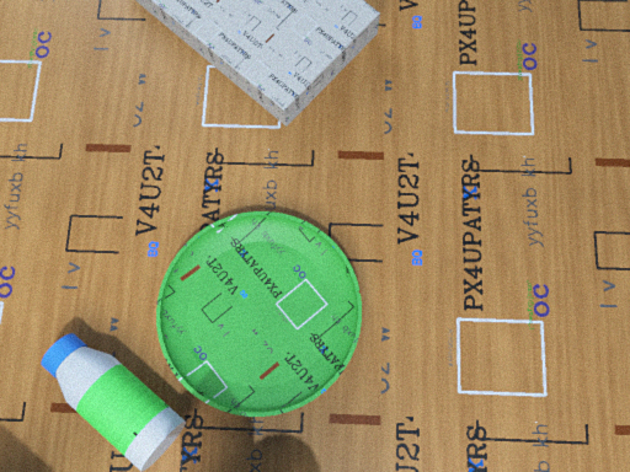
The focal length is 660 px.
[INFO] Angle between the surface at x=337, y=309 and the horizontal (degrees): 18
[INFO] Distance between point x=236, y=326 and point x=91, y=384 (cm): 11
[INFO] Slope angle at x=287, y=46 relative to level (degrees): 0
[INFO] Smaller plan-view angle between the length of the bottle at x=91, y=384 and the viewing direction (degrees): 46
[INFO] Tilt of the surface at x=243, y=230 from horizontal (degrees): 27
